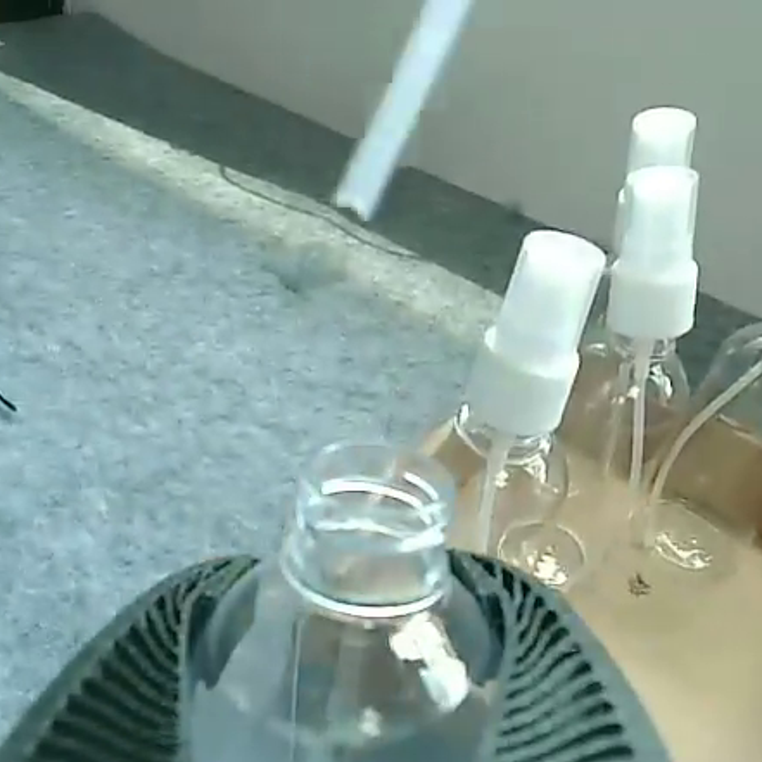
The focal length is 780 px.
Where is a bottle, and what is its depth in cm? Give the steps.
Location: (348, 660)
Edges: (201, 636), (491, 636)
Size in pixels = 491 − 201 = 290 px
True size ≈ 3.8 cm
Distance = focal length × true size / size in pixels = 780 × 3.8 / 290 = 10.2 cm
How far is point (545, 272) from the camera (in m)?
0.16
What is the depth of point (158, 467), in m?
0.29
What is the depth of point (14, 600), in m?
0.24
